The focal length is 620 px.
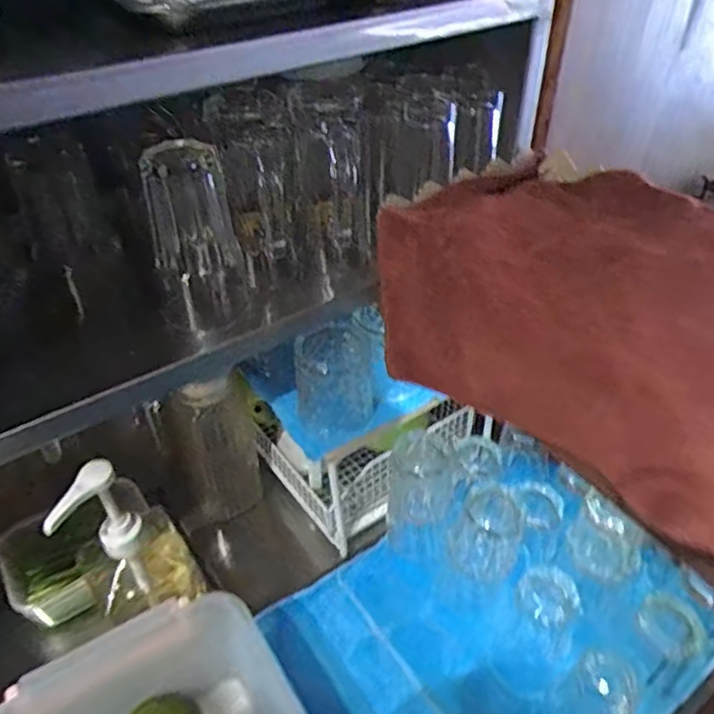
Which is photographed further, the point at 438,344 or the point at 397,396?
the point at 397,396

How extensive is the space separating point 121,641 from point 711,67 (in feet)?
5.56

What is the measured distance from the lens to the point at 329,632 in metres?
0.73

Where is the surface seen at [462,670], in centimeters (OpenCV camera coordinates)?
(11.8, 34.8, 69.2)

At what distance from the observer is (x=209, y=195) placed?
55.0 centimetres

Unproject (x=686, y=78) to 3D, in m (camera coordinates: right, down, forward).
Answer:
(0.766, -0.647, 1.447)

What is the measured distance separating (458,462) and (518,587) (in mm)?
156

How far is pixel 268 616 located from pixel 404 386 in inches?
12.32

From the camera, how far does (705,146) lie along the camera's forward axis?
66.44 inches

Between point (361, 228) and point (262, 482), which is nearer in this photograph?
point (361, 228)

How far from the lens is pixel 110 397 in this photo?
541 mm

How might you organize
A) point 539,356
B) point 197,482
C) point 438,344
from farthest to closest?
1. point 197,482
2. point 438,344
3. point 539,356

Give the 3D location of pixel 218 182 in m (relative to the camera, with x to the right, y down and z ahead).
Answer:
(-0.124, -0.156, 0.560)

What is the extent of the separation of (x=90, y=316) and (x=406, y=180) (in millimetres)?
383

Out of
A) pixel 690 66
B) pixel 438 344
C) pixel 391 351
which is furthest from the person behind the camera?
pixel 690 66

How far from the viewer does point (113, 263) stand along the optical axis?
0.68 metres

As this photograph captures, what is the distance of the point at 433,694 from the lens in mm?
672

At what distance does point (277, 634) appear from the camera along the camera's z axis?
72.4cm

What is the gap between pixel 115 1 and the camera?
0.48m

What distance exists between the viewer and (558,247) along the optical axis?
0.54m

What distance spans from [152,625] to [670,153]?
5.239ft

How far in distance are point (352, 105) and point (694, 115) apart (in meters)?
1.33

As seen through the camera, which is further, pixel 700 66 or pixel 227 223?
pixel 700 66
